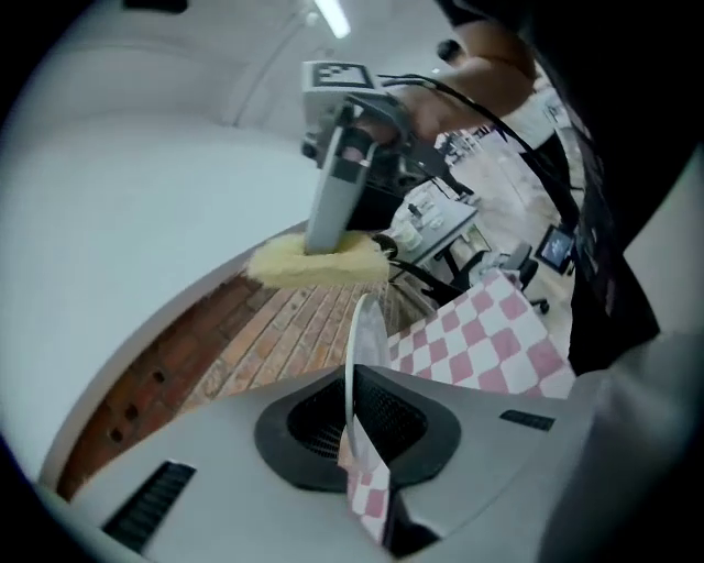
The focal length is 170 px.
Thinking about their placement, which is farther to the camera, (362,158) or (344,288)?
(344,288)

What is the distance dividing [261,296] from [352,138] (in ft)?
1.924

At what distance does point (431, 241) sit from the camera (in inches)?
44.93

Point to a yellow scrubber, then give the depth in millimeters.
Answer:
(315, 261), 114 millimeters

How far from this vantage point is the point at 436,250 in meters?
1.087

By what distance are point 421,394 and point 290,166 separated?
156.2cm

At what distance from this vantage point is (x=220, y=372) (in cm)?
34.9

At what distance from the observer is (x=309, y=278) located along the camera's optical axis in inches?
4.39

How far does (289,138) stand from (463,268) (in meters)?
2.751

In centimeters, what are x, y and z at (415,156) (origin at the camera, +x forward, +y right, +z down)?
(12.7, 6.1, -11.9)

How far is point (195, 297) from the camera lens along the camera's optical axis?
1.152 ft

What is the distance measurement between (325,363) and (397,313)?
671 mm

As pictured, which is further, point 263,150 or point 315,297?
point 263,150

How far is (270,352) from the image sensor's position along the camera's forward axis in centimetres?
47.3

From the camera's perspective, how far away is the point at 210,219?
43.0 cm

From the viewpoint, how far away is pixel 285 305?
0.612m

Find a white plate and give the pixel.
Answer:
(360,329)

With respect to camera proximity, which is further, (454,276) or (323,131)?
(454,276)

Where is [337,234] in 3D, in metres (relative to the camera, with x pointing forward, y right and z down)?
(0.117, -0.009, -0.035)
